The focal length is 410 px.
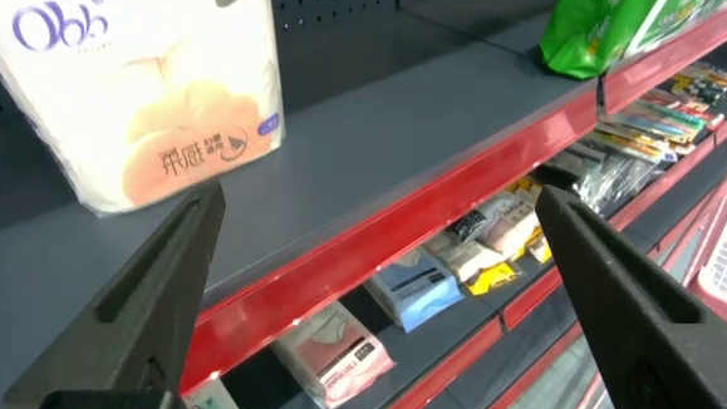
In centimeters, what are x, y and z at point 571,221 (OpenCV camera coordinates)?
(5.7, 0.5, 11.6)

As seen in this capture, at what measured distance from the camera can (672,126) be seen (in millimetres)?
1047

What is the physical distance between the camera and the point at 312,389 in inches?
23.43

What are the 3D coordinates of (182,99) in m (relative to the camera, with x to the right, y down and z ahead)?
(-0.116, -0.067, 0.264)

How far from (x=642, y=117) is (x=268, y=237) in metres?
1.141

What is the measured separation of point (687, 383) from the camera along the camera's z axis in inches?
2.91

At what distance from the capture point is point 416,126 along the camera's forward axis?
362mm

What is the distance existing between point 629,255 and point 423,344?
1.955 ft

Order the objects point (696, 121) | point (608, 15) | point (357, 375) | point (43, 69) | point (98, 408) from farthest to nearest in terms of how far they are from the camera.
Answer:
point (696, 121), point (357, 375), point (608, 15), point (43, 69), point (98, 408)

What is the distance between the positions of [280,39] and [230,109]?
0.267 meters

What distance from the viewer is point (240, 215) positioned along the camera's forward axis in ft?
0.930

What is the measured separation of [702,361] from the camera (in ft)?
0.243

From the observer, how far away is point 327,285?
0.917ft

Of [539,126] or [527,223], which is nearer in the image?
[539,126]

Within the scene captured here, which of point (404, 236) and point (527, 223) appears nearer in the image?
point (404, 236)

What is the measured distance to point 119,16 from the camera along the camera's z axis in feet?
0.715

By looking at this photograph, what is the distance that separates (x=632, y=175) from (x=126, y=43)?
3.206 ft

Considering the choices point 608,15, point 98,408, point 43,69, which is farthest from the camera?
point 608,15

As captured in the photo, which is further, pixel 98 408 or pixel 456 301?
pixel 456 301

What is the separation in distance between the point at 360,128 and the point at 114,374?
312mm

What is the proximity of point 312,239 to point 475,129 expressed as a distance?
17.7cm

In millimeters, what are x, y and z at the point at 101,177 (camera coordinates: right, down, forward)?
(-170, -18, 264)

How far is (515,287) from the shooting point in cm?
73.1
